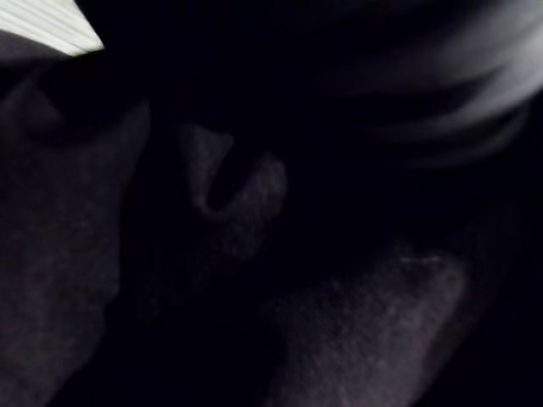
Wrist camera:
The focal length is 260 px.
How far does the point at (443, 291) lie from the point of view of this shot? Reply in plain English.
The estimated depth of the point at (443, 291) from the camera is 5.8 centimeters.
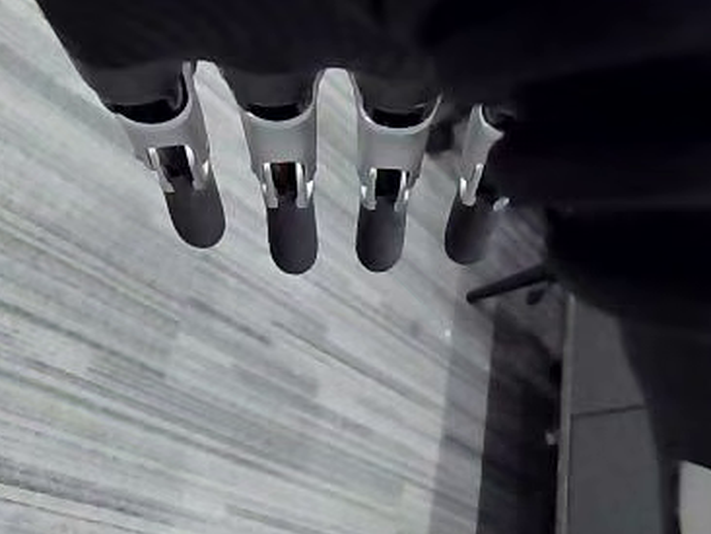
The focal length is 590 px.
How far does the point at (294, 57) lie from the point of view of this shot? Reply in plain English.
The estimated depth of the point at (294, 57) from the camera is 8.6 centimeters.
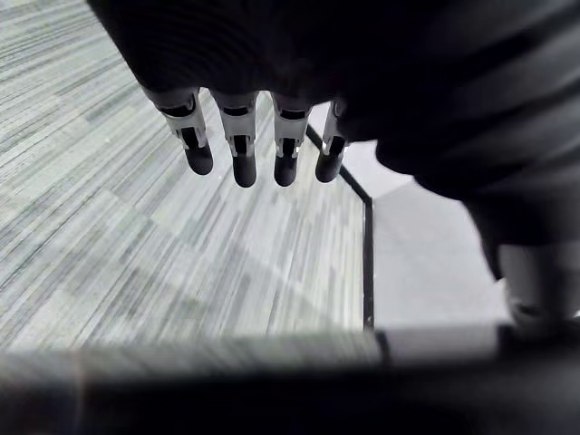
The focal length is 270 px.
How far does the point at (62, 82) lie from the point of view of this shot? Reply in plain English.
The estimated depth of the point at (62, 82) from the camera is 56.5 centimeters.
